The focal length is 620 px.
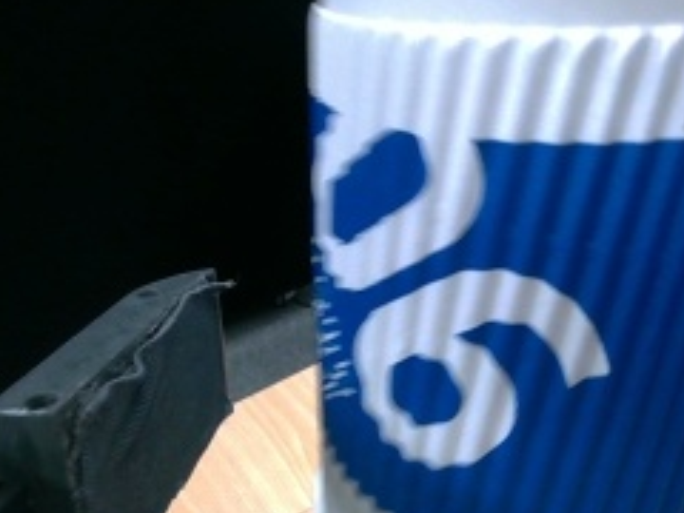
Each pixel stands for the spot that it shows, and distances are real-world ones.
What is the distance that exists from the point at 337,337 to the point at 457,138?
0.033m

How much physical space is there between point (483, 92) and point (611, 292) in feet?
0.082

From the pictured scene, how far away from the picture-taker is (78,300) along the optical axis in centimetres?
128.4

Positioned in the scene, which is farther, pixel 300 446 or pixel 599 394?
pixel 300 446

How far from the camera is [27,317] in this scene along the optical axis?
1.243 metres

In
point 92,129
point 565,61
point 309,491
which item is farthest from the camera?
point 92,129

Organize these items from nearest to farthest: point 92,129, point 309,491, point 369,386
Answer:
1. point 369,386
2. point 309,491
3. point 92,129

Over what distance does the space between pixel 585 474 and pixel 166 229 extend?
131.9cm

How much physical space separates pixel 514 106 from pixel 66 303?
132.9 centimetres

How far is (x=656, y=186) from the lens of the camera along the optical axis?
60mm

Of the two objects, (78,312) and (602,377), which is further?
(78,312)

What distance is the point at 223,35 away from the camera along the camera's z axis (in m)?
1.259

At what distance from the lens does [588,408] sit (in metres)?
0.067

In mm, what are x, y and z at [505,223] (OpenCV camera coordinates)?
(17, -3, 64)

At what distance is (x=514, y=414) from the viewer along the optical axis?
0.069 metres

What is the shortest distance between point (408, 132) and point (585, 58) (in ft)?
0.064

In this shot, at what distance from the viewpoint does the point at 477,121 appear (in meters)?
0.062

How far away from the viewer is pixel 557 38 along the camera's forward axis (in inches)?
2.25

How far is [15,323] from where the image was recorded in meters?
1.237

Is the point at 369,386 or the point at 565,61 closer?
the point at 565,61

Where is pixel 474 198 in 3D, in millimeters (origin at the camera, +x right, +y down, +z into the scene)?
(14, -6, 64)

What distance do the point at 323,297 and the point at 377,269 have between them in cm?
1.5

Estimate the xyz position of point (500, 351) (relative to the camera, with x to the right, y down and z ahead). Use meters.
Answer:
(0.018, 0.011, 0.068)
